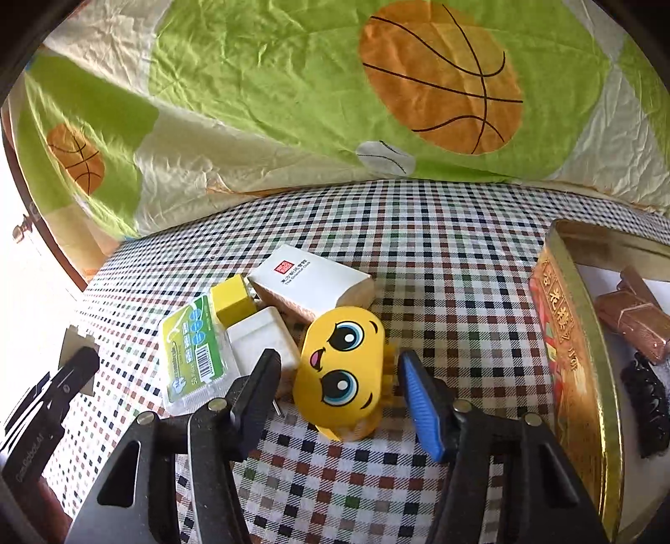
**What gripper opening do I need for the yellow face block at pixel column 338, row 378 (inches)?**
1.5

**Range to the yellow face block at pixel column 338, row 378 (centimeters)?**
10.4

